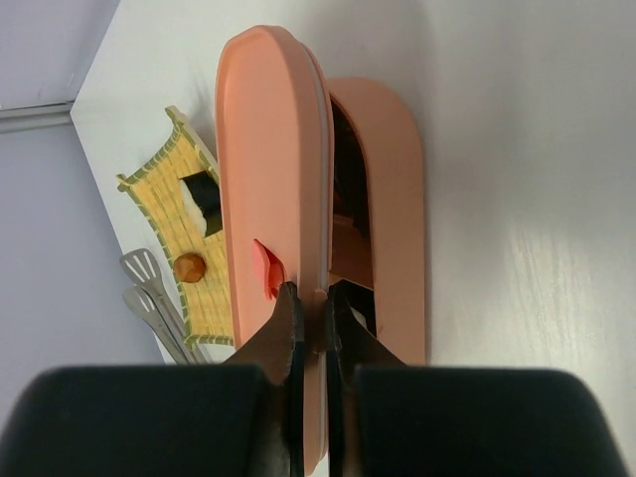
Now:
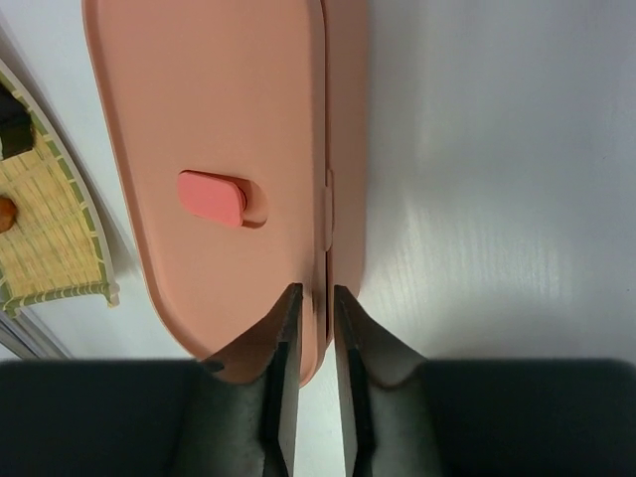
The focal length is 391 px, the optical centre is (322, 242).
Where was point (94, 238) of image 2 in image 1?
hidden
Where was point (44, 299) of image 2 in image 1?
[214, 342]
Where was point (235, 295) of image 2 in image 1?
hidden
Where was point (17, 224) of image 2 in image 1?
[204, 278]
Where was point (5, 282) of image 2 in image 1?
[188, 320]
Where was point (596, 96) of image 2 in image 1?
out of view
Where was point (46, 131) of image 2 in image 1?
hidden
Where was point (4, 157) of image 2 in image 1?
[206, 236]
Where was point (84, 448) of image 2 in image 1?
on the gripper
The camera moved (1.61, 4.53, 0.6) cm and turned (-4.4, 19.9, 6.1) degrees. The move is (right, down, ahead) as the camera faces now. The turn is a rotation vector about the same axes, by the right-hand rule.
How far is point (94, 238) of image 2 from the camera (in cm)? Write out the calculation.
Same point in image 1: hidden, so can't triangulate
Estimated depth ≈ 27.4 cm
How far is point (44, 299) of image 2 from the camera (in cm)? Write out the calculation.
Same point in image 1: (214, 342)
Lens distortion: small
Corrected for the turn = (214, 342) rotated by (4.4, -19.9, -6.1) degrees = (62, 345)
Disparity in y = 345 − 299 = 46 px
Pixels from centre = 345 − 242 = 103 px
Depth = (focal length × move down − pixels from centre × move ahead) / disparity = (391 × 4.53 − 103 × 0.6) / 46 = (1771.23 − 61.8) / 46 = 1709.43 / 46 = 37.2 cm
